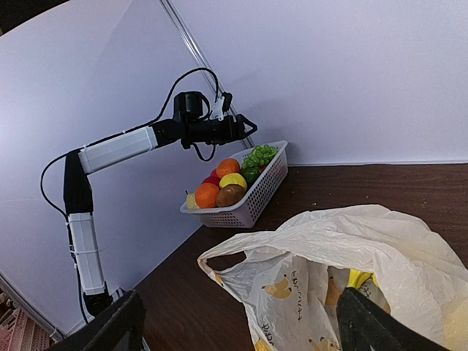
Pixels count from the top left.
The forward distance from the fingertips along the gripper's axis to the bag @ (380, 249) is 0.103 m.
With respect to the fingers, the bag @ (380, 249) is located on the right.
